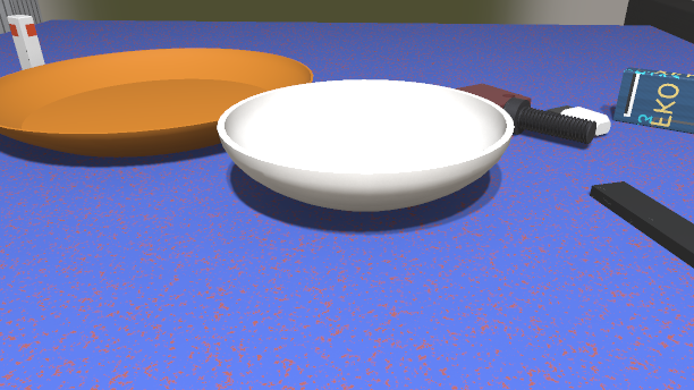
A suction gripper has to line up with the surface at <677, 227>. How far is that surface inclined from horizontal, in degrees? 0
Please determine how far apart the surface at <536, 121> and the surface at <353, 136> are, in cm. 12.7
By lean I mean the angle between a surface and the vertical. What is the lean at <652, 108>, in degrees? 0
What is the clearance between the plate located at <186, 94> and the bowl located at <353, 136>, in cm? 0.9
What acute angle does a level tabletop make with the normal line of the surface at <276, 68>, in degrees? 47
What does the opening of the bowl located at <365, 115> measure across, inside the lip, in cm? 15.0
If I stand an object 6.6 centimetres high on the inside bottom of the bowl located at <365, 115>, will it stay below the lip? No.
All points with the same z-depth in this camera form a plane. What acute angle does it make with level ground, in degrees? 64
